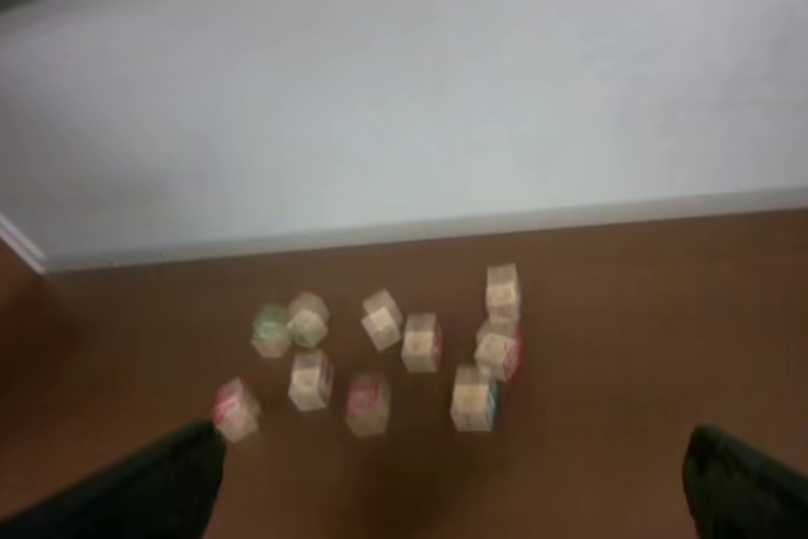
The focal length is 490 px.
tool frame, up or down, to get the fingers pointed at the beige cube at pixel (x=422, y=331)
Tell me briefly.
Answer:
Move the gripper down.
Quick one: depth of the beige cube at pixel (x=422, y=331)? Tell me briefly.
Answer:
I'd say 47.7cm.
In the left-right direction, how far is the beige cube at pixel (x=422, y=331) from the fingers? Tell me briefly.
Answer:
3.0cm to the left.
